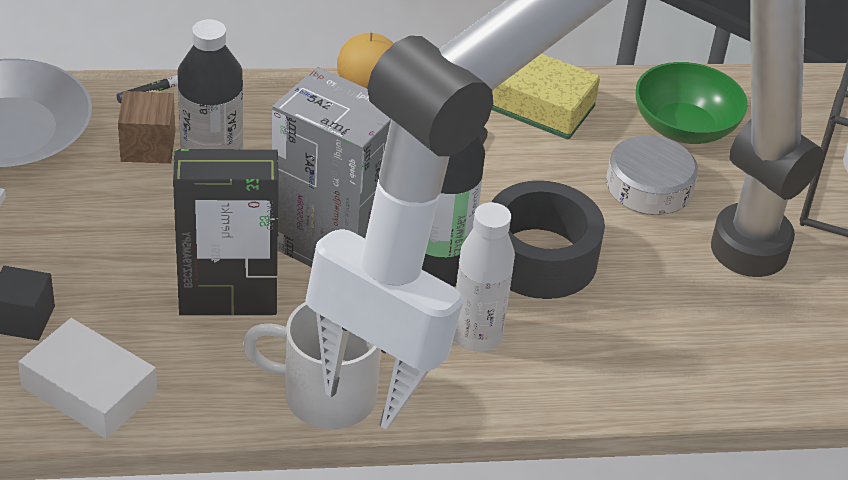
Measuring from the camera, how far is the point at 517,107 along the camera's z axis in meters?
1.672

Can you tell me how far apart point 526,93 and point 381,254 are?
0.568 meters

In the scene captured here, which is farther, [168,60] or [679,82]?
[168,60]

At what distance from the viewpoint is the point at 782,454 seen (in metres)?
2.444

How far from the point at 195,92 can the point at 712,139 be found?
0.511m

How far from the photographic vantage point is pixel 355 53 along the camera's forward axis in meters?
1.655

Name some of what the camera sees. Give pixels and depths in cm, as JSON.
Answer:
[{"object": "sponge", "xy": [548, 95], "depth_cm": 165.3}, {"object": "box", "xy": [325, 161], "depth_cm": 141.4}]

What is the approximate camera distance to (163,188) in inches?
61.93

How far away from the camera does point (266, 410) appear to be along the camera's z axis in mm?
1384

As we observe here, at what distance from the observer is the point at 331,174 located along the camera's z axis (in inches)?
55.90

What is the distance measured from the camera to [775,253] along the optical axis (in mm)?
1520

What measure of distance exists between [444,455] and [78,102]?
0.531m

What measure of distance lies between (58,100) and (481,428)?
0.563 metres

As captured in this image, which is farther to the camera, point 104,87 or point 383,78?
point 104,87

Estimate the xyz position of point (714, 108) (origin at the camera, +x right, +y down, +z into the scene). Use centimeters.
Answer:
(29.8, -13.5, 170.7)

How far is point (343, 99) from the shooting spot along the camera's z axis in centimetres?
142.2

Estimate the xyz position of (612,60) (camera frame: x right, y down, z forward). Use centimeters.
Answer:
(35.2, -33.5, 311.1)

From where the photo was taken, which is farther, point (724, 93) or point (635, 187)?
point (724, 93)
